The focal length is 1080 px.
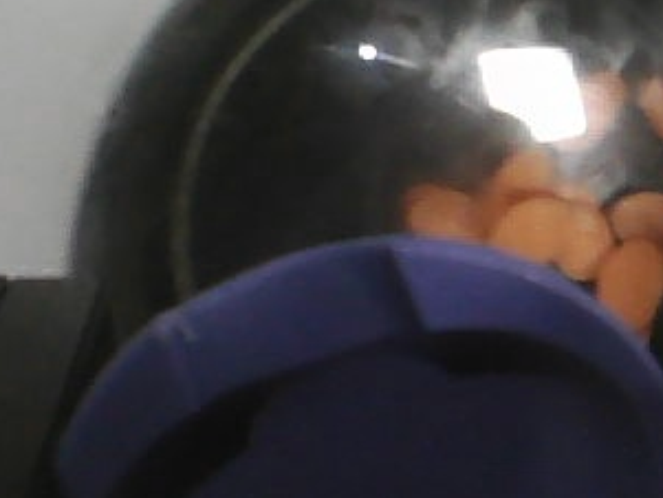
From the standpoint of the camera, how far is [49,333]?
0.101 meters

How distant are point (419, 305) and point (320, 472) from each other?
1.7 cm

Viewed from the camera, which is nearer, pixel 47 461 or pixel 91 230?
pixel 47 461

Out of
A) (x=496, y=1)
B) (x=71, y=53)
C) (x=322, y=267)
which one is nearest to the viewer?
(x=322, y=267)

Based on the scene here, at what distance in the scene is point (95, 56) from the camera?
0.916 feet

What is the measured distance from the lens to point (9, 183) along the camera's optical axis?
0.925 ft

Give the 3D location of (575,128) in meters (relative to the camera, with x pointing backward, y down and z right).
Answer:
(-0.261, -0.029, 0.060)

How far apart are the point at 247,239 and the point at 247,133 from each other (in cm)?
2.6

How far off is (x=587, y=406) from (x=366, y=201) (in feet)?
0.580

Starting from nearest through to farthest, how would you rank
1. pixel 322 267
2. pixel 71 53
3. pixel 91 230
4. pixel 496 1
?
pixel 322 267 → pixel 91 230 → pixel 496 1 → pixel 71 53

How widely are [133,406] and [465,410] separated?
28mm

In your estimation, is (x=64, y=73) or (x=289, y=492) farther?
(x=64, y=73)

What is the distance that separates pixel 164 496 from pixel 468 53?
0.187 meters

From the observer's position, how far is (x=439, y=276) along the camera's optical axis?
0.089 metres

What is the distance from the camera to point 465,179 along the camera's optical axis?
0.873 ft

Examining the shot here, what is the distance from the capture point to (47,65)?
0.912 feet

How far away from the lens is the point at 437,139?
0.872 feet

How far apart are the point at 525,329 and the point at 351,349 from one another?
0.015 metres

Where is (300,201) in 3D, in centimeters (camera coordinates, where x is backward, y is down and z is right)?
(-26.7, -1.2, -0.8)

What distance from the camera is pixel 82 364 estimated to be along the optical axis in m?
0.101

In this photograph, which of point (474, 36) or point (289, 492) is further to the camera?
point (474, 36)

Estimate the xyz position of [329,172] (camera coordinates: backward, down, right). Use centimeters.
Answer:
(-26.7, -1.9, -0.1)

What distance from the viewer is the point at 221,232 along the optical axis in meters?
0.263
